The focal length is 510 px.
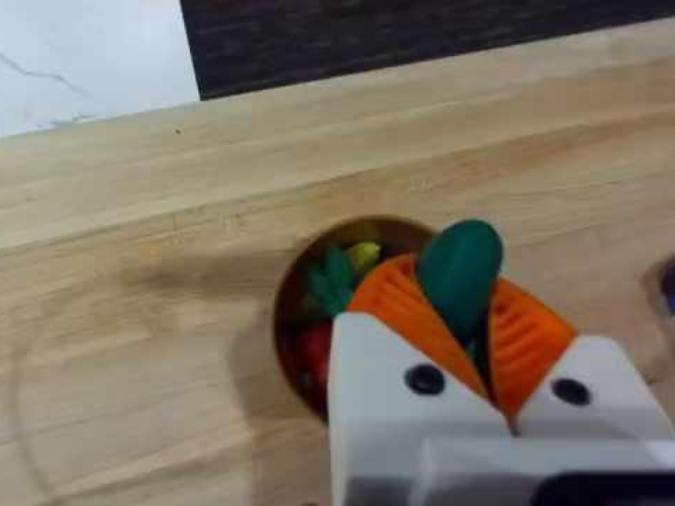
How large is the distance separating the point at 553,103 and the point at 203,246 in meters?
0.340

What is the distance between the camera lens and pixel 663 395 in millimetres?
439

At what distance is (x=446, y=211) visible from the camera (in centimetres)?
44.0

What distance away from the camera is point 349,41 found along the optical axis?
1.273 metres

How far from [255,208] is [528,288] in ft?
0.780

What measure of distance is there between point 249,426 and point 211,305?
0.311ft

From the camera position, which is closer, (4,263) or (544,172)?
(4,263)

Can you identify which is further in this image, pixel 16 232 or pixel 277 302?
pixel 16 232

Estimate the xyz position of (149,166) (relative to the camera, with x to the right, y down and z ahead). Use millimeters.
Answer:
(-150, -69, 404)

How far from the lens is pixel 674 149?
491 mm

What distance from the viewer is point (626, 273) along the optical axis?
457mm

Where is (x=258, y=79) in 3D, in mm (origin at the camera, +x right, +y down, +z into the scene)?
(-189, -411, 1211)

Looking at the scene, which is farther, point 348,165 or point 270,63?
point 270,63

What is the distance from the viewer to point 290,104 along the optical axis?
435mm

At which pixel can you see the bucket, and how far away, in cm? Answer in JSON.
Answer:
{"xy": [308, 316], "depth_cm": 34.0}

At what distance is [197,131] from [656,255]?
41.2 centimetres

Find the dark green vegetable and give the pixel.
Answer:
(460, 260)

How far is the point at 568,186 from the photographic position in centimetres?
46.5

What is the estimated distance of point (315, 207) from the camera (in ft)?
1.382
